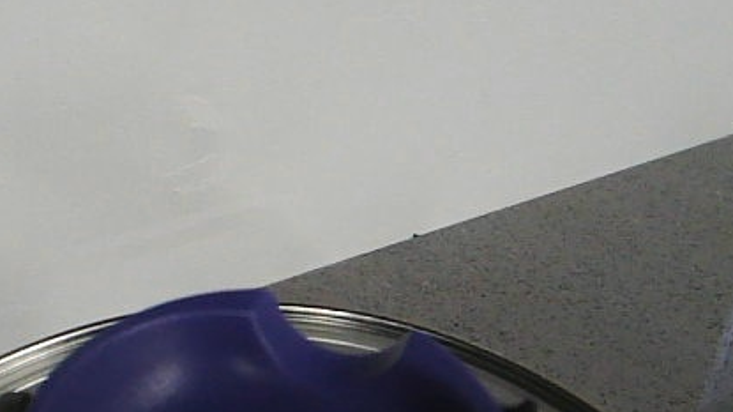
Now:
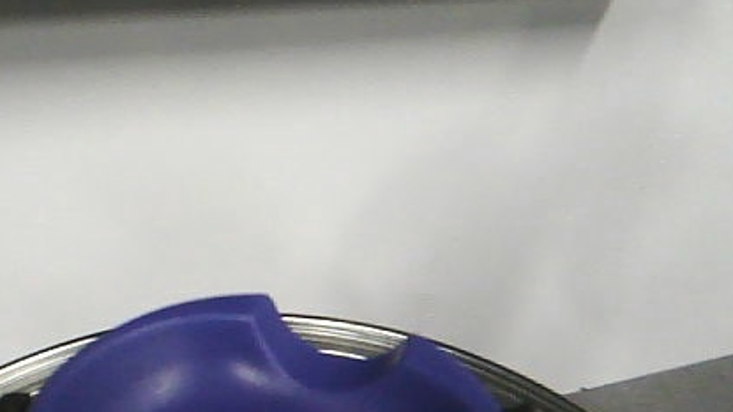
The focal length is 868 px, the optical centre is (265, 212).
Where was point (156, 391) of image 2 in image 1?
moved
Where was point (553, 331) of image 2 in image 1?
[372, 161]
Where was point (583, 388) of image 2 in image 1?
[416, 234]
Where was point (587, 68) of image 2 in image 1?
out of view
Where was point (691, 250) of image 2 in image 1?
[530, 52]
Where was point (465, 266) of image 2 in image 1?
[250, 79]
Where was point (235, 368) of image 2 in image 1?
moved
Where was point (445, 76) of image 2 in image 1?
out of view
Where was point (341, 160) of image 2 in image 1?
out of view
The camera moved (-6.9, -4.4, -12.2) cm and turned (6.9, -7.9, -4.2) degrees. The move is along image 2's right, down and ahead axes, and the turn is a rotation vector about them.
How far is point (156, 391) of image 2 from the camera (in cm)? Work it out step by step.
In image 1: it moved, so can't triangulate
Estimated depth ≈ 11.5 cm
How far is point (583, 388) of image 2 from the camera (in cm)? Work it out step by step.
In image 1: (416, 234)
Lens distortion: small
Corrected for the turn = (416, 234) rotated by (-6.9, 7.9, 4.2) degrees = (540, 358)
Shift in x = 540 − 583 = -43 px
Pixels from centre = 540 − 265 = 275 px
Depth = (focal length × move right − pixels from centre × move ahead) / shift = (868 × (-6.9) − 275 × (-12.2)) / (-43) = (-5989.2 − (-3355)) / (-43) = -2634.2 / (-43) = 61.3 cm
